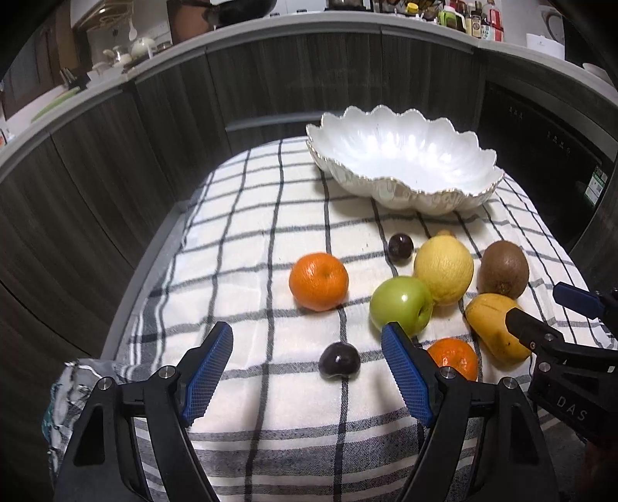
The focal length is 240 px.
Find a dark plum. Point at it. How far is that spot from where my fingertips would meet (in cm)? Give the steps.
Where the fingertips would meet: at (305, 323), depth ≈ 13.1 cm
Dark plum: at (340, 361), depth ≈ 14.7 cm
Forward = object depth − fingertip depth = 14.7 − 13.1 = 1.6 cm
Right of the fingertips ≈ 2.3 cm
Down from the fingertips ≈ 3.1 cm
Straight-line distance = √(forward² + right² + down²) = √(1.6² + 2.3² + 3.1²) = 4.2 cm
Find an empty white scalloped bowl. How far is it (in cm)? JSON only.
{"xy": [386, 181], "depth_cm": 20.3}
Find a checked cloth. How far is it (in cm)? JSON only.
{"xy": [251, 232], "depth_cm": 26.8}
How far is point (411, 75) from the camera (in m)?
0.565
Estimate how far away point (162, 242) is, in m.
0.974
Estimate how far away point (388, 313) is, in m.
0.150
